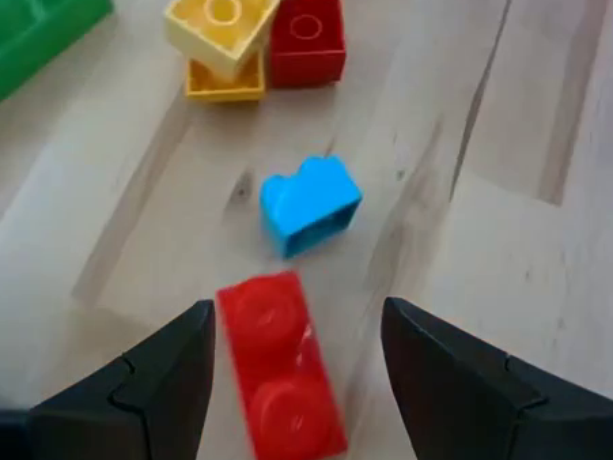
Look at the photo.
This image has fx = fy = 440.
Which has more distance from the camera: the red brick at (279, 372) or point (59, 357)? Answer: It's point (59, 357).
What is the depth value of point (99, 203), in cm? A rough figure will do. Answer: Roughly 18 centimeters.
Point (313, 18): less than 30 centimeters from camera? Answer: yes
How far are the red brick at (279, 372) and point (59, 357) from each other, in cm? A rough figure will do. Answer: roughly 9 centimeters
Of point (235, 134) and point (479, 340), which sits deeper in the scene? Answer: Point (235, 134).
